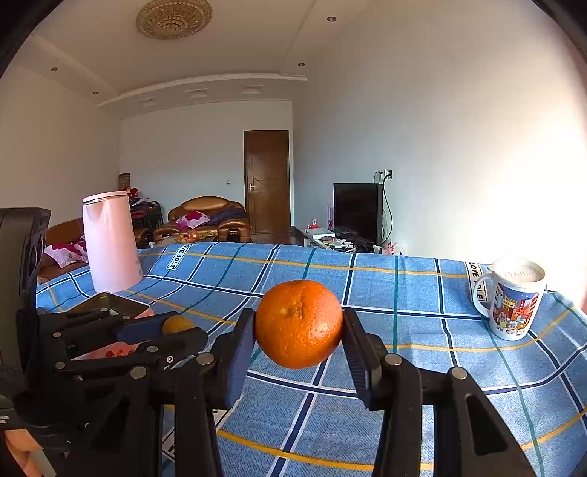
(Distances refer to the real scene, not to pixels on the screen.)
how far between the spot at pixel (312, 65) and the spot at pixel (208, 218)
2.86 m
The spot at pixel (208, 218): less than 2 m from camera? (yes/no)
No
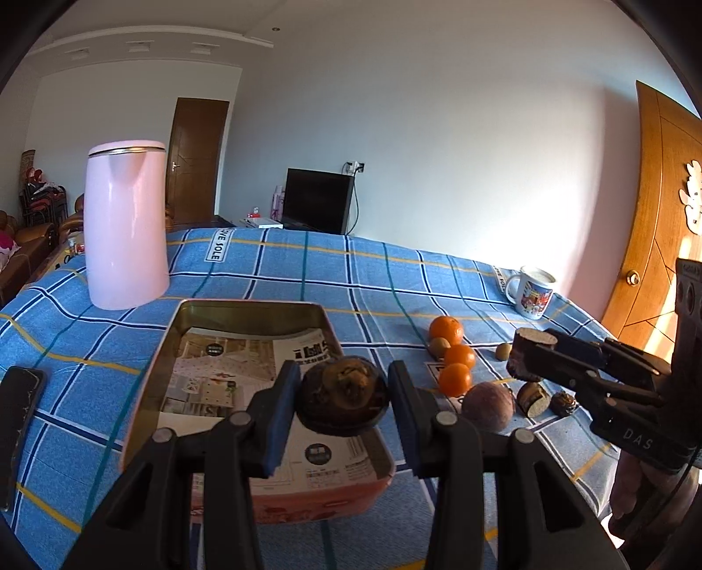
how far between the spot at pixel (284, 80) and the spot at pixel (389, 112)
1.70 m
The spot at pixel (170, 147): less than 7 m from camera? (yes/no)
Yes
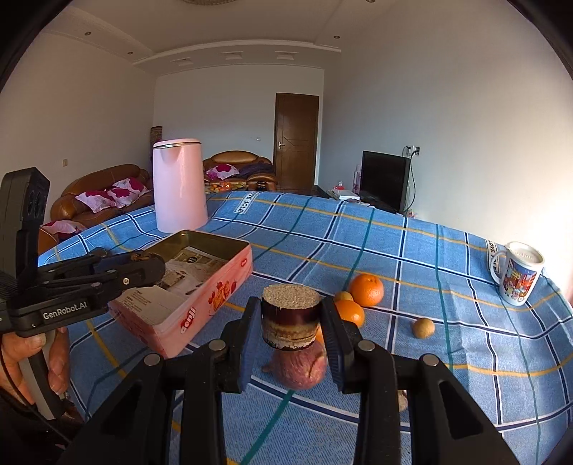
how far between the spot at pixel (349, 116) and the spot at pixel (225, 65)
2.81 m
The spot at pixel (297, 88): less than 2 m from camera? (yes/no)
No
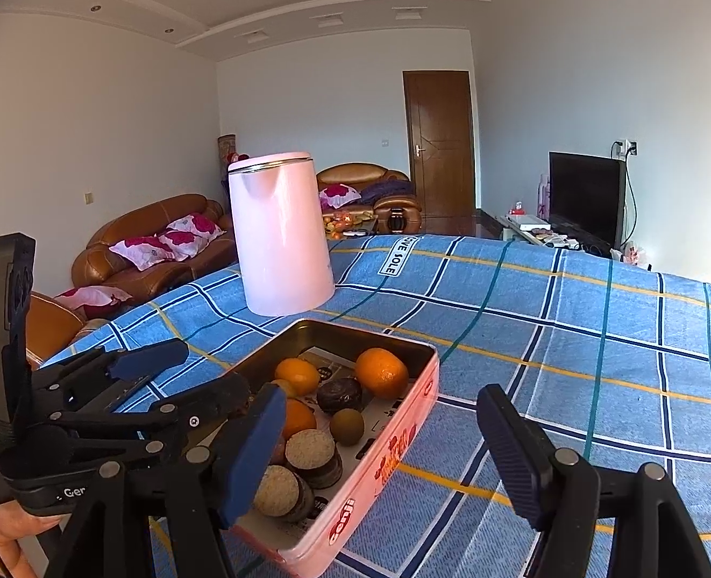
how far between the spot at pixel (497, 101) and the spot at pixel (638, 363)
3.66 m
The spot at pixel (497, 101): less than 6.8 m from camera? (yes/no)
Yes
